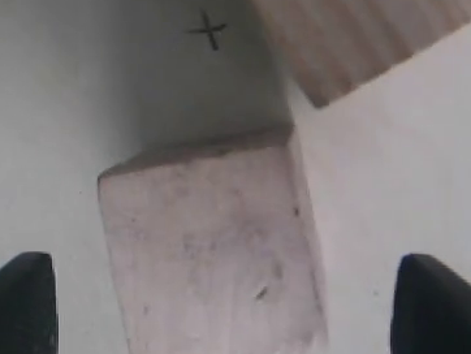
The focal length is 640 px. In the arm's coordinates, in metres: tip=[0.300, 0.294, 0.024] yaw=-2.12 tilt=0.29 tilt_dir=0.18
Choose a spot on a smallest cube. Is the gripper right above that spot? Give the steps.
Smallest cube: at (212, 253)
Where the gripper would land: (222, 288)
Offset right in the picture ≈ -0.003 m
Offset up in the picture ≈ 0.006 m
Picture right, in the arm's axes = (cos(yaw), sin(yaw)) = (cos(-2.12), sin(-2.12)) = (-0.522, -0.853)
Picture up, in the arm's axes = (-sin(yaw), cos(yaw)) = (0.853, -0.522)
Move = offset right * picture right + offset up * picture up = -0.003 * (-0.522, -0.853) + 0.006 * (0.853, -0.522) = (0.007, -0.001) m
Goal = tip + move = (0.300, 0.294) + (0.007, -0.001) = (0.307, 0.293) m
Distance to move = sqrt(0.007^2 + (-0.001)^2) = 0.007 m
Lined up (within 0.02 m)? 0.007 < 0.02, so yes
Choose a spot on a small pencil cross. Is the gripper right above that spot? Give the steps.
Small pencil cross: at (210, 30)
Where the gripper would land: (222, 288)
Offset right in the picture ≈ -0.012 m
Offset up in the picture ≈ 0.049 m
Picture right, in the arm's axes = (cos(yaw), sin(yaw)) = (cos(-2.12), sin(-2.12)) = (-0.522, -0.853)
Picture up, in the arm's axes = (-sin(yaw), cos(yaw)) = (0.853, -0.522)
Move = offset right * picture right + offset up * picture up = -0.012 * (-0.522, -0.853) + 0.049 * (0.853, -0.522) = (0.048, -0.015) m
Goal = tip + move = (0.300, 0.294) + (0.048, -0.015) = (0.348, 0.279) m
Distance to move = sqrt(0.048^2 + (-0.015)^2) = 0.050 m
Lined up (within 0.02 m)? 0.050 >= 0.02, so no
